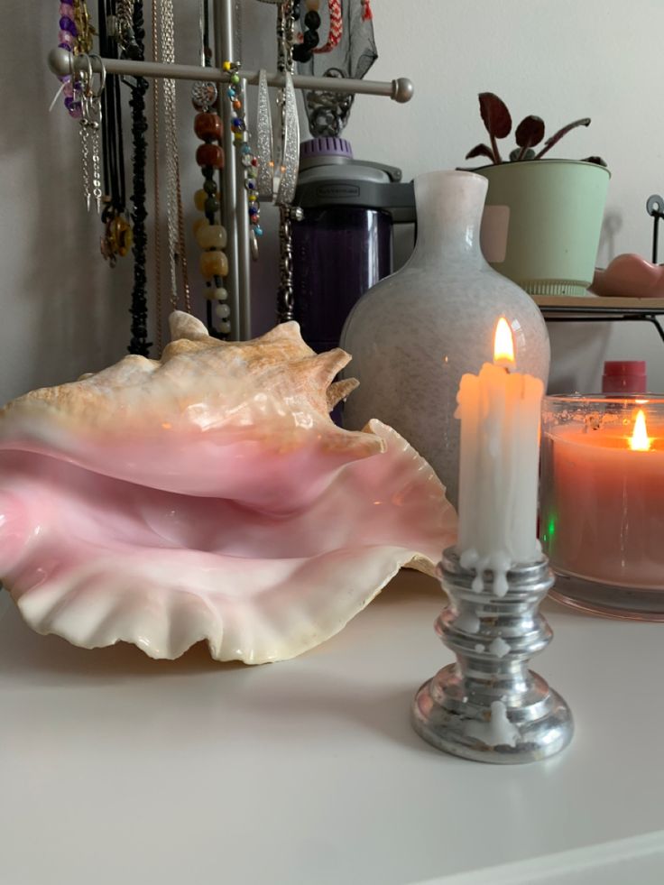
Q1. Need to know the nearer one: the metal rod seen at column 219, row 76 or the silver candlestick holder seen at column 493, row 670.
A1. silver candlestick holder

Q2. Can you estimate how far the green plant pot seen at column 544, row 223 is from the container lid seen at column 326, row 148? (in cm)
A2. 16.0

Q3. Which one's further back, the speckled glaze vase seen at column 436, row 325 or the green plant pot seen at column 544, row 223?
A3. green plant pot

